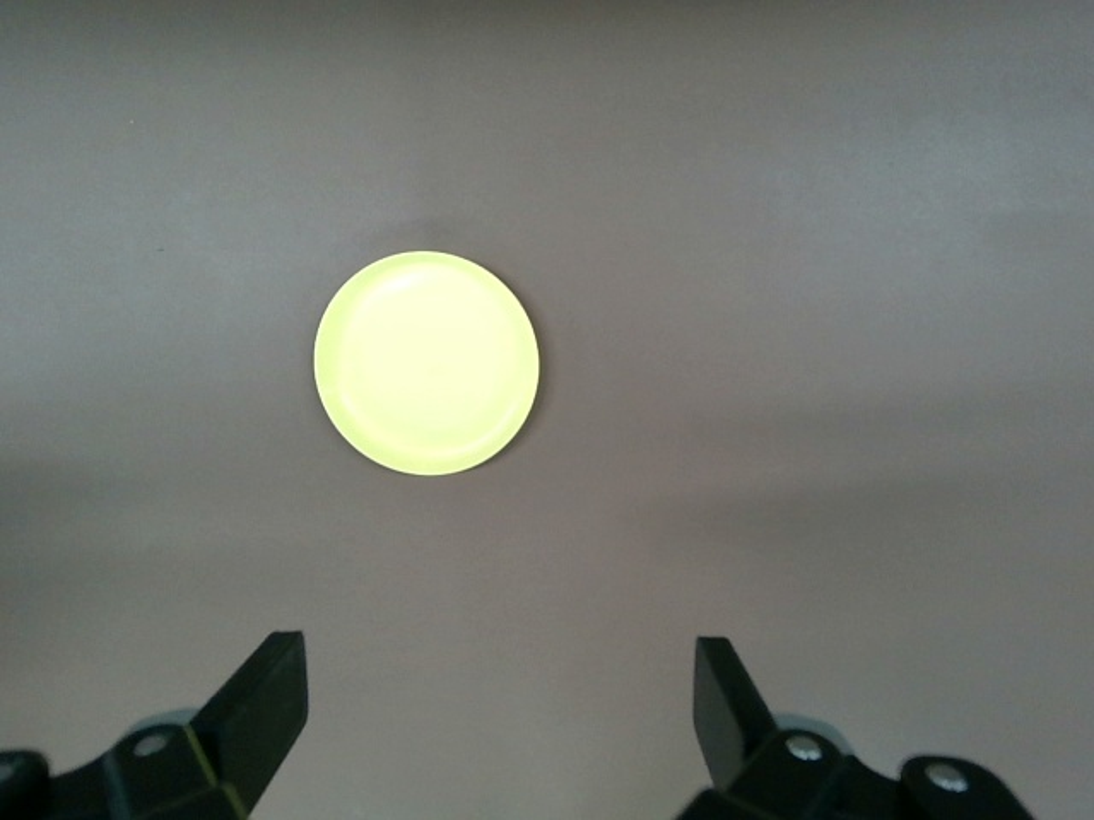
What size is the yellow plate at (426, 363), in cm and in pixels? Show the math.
Real size ≈ 18.7 cm
Edges: (313, 363), (539, 363)
Apparent size = 539 - 313 = 226 px
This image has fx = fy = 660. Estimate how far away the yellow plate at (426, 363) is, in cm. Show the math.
Depth = focal length · real size / apparent size = 660 · 18.7 / 226 = 54.6 cm
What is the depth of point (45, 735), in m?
0.613
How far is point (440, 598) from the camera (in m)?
0.591
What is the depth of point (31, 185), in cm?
53.8
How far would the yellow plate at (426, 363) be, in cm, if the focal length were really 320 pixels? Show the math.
Depth = focal length · real size / apparent size = 320 · 18.7 / 226 = 26.5 cm
